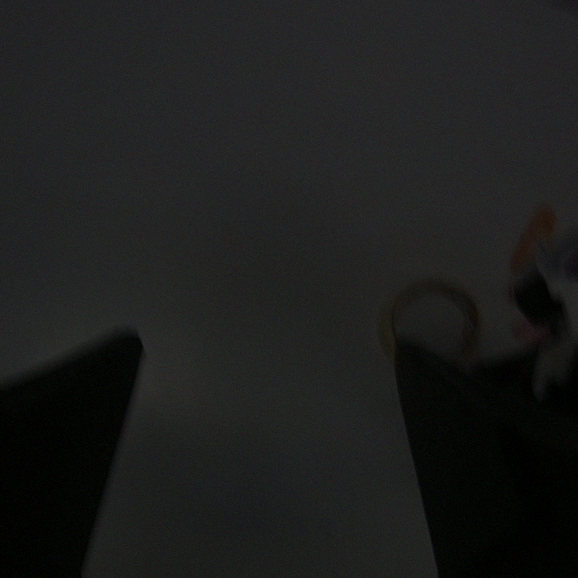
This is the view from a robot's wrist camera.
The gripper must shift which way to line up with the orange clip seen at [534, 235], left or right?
right

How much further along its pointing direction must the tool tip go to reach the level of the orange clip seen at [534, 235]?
27 centimetres

